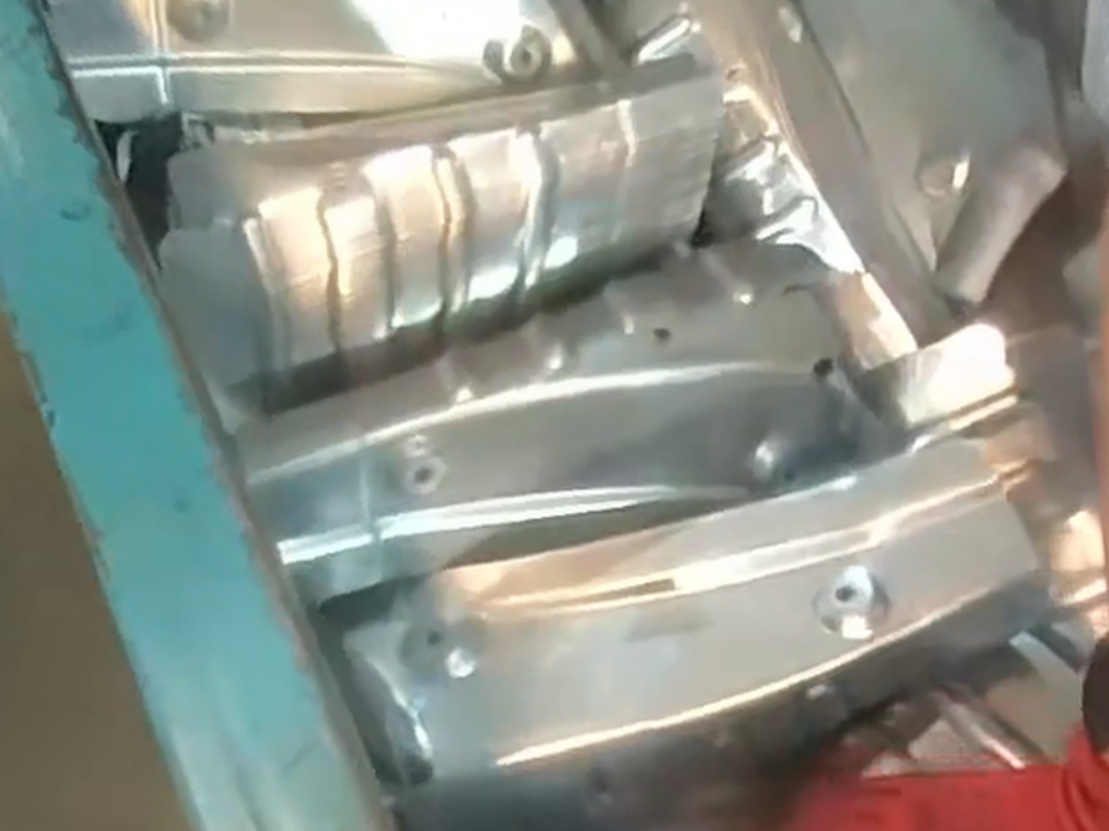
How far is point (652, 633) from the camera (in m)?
0.514
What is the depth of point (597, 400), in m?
0.572
